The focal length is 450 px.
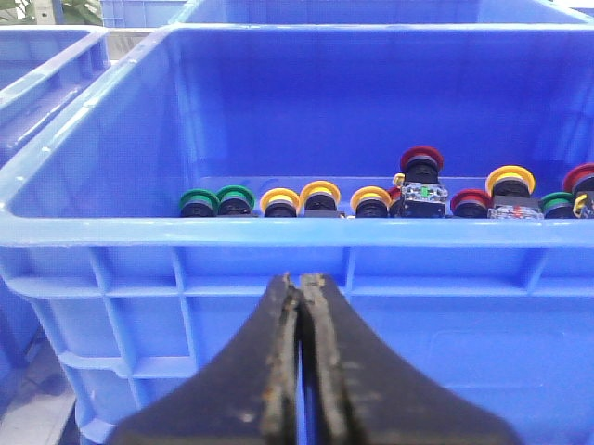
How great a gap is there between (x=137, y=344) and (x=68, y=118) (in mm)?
124

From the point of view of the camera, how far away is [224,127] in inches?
18.52

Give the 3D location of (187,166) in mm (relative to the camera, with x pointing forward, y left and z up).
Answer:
(466, 112, 36)

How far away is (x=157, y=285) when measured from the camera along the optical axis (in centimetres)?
17.4

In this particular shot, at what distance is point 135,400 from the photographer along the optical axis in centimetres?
21.3

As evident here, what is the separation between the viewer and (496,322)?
193 millimetres

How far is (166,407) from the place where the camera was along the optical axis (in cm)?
6.1

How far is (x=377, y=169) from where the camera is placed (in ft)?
1.642

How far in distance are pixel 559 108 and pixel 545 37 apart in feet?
0.262

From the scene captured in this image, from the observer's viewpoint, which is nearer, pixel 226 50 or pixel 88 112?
pixel 88 112

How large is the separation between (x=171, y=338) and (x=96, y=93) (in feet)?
0.520

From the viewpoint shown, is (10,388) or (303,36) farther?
(303,36)

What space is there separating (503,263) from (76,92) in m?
0.298

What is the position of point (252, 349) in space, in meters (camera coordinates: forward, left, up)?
(0.081, 0.008, -0.026)

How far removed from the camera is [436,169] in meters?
0.405

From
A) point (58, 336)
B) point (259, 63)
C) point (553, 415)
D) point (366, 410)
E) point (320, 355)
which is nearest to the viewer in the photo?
point (366, 410)

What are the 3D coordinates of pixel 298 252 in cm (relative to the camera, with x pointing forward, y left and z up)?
(16.8, 0.0, -1.9)

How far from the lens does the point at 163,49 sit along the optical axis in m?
0.384

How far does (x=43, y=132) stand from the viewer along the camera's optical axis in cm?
22.2

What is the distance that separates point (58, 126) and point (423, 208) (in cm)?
26.8

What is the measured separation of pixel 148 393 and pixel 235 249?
0.323 feet

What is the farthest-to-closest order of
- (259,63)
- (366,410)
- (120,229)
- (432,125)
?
1. (432,125)
2. (259,63)
3. (120,229)
4. (366,410)

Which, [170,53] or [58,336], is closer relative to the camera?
[58,336]
